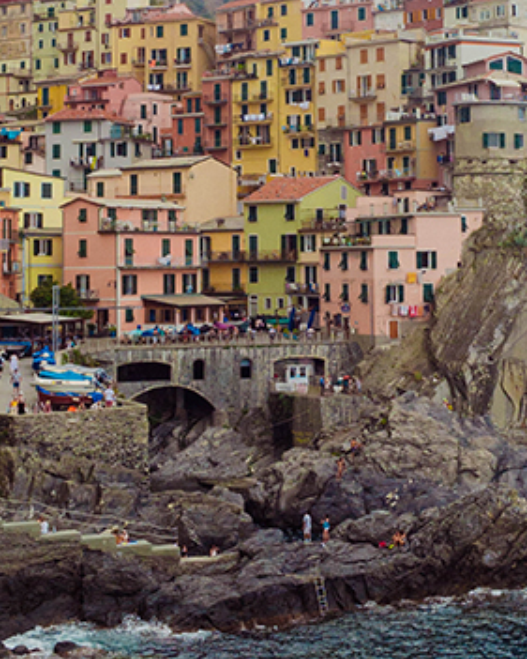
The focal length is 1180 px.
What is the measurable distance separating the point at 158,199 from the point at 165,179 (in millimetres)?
2000

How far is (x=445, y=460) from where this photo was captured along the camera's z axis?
52671 millimetres

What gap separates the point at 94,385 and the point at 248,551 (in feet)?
38.4

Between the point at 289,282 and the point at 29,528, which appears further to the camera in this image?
the point at 289,282

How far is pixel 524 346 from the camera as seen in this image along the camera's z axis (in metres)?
69.2

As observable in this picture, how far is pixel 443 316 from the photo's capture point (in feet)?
230

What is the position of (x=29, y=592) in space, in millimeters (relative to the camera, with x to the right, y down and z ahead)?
(-7858, 8753, 40872)

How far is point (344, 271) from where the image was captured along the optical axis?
7149cm

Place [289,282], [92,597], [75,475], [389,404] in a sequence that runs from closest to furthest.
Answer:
[92,597], [75,475], [389,404], [289,282]

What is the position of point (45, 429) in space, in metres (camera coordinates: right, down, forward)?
(-9.06, 4.08, 50.08)

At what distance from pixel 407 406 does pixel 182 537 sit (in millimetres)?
15170

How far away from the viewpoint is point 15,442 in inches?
1924

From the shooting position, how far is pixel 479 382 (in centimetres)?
6831

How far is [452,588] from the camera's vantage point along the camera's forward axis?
44.7 metres

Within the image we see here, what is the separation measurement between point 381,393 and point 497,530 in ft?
60.6

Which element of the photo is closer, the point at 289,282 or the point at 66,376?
the point at 66,376

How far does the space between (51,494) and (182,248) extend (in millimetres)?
28764

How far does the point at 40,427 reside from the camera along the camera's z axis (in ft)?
164

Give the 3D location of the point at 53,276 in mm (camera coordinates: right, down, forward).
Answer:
(-12849, -3267, 72679)

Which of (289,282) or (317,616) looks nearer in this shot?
(317,616)

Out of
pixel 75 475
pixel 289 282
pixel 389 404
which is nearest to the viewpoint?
pixel 75 475

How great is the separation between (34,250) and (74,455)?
1020 inches

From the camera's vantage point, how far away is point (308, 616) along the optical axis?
4198 centimetres
